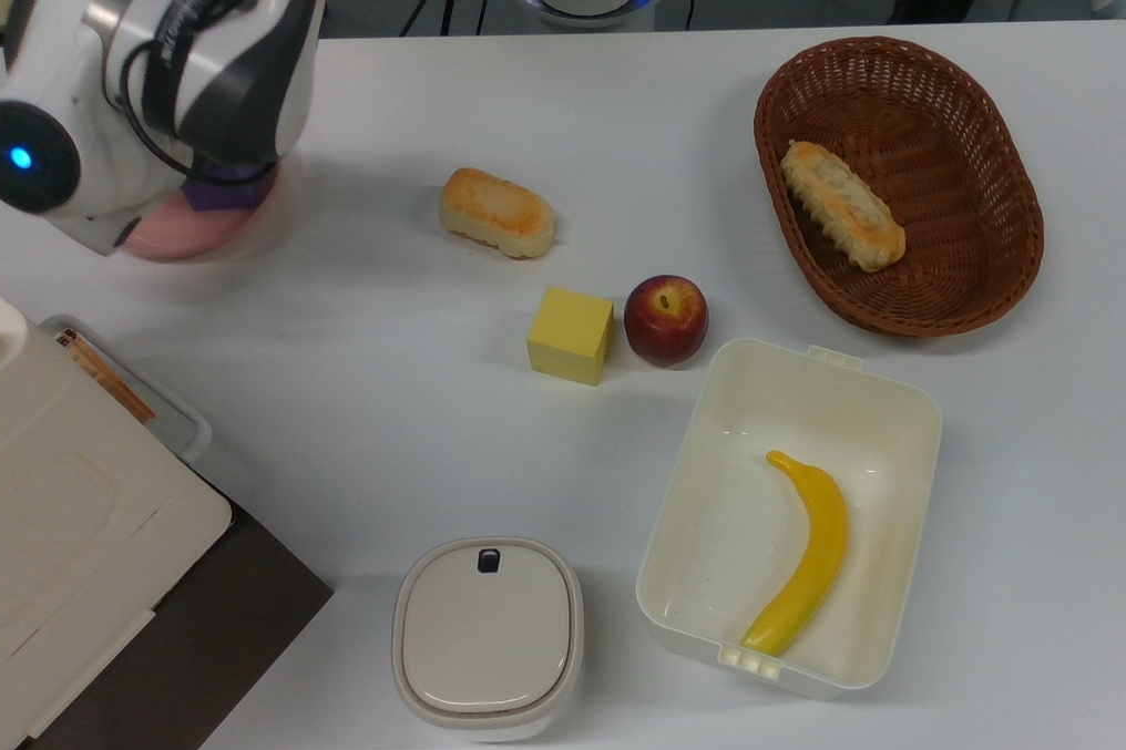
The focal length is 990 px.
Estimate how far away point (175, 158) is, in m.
0.747
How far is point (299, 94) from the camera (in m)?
0.669
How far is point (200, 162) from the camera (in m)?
0.821
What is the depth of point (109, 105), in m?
0.657
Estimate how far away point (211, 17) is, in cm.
64.3
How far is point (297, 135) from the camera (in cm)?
68.9
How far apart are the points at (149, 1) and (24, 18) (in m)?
0.077
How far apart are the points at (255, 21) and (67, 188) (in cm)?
16.0
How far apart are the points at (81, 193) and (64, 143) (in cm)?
3.2
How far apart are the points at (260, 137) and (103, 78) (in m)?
0.099
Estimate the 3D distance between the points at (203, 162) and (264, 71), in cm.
22.7
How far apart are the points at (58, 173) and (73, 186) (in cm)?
1.1
